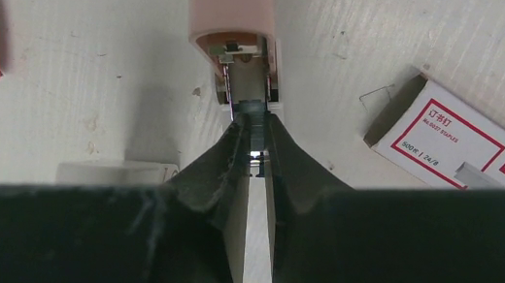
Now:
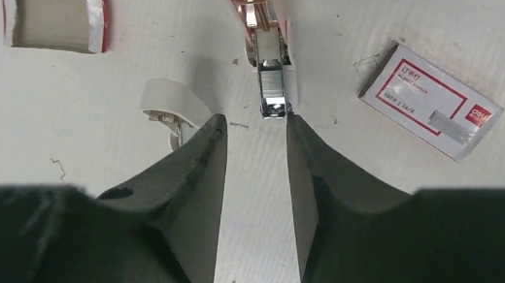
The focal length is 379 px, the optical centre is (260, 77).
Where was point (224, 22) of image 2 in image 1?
[179, 36]
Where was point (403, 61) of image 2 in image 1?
[431, 102]
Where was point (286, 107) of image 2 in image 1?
[268, 154]
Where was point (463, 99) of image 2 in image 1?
[500, 148]
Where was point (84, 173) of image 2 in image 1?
out of view
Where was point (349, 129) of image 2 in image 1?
[348, 176]
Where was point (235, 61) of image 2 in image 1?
[196, 91]
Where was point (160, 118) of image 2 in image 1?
moved
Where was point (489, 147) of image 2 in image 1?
out of view
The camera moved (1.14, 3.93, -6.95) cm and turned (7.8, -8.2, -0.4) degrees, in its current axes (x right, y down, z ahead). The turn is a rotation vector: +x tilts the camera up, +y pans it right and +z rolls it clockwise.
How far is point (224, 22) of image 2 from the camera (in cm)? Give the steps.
Same point in image 1: (179, 36)
Lens distortion: small
With the camera's turn undone = (179, 36) rotated by (-7.8, 8.2, 0.4) degrees = (235, 88)
Disparity in y = 88 - 22 = 66 px
Pixels from centre = 88 - 77 = 11 px
Depth = (focal length × move down - pixels from centre × move ahead) / disparity = (379 × 3.93 - 11 × (-6.95)) / 66 = (1489.47 - (-76.45)) / 66 = 1565.92 / 66 = 23.7 cm
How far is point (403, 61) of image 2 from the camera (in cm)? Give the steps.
Same point in image 1: (431, 102)
Lens distortion: small
With the camera's turn undone = (431, 102) rotated by (-7.8, 8.2, 0.4) degrees = (505, 160)
Disparity in x = 505 - 403 = 102 px
Pixels from centre = 505 - 260 = 245 px
Depth = (focal length × move right - pixels from centre × move ahead) / disparity = (379 × 1.14 - 245 × (-6.95)) / 102 = (432.06 - (-1702.75)) / 102 = 2134.81 / 102 = 20.9 cm
